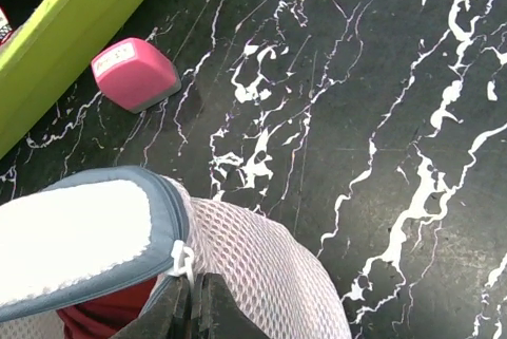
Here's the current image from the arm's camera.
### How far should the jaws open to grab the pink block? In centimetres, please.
4.7

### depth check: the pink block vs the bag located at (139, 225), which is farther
pink block

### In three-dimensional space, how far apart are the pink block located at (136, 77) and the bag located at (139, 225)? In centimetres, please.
17.9

